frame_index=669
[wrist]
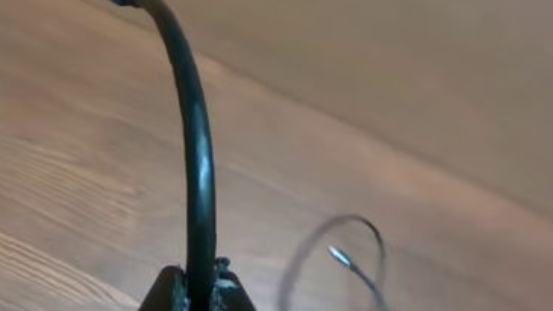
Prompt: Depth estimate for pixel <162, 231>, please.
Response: Close to 61.4 cm.

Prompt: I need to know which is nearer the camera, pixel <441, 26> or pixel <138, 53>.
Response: That's pixel <441, 26>.

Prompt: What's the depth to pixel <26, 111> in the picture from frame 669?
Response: Close to 62.1 cm.

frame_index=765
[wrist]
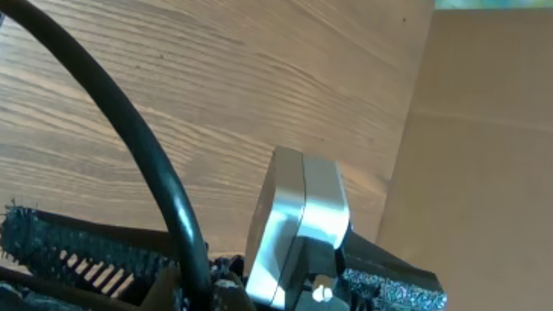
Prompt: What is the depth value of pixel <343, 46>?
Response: Somewhere near 82.3 cm.

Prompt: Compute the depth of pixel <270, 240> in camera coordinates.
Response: About 14.5 cm from the camera.

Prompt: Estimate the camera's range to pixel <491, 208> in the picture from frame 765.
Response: Maybe 92.7 cm.

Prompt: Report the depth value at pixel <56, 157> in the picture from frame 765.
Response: About 48.4 cm.

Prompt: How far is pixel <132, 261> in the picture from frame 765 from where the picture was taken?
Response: That's 18.7 cm.

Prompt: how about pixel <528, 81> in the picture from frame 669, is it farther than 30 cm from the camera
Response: yep

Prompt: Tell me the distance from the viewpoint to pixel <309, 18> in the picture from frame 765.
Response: Its depth is about 74.5 cm.

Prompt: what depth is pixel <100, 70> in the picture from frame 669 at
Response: Its depth is about 68.9 cm.

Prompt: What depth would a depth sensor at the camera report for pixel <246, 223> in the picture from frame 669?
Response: 65.8 cm.

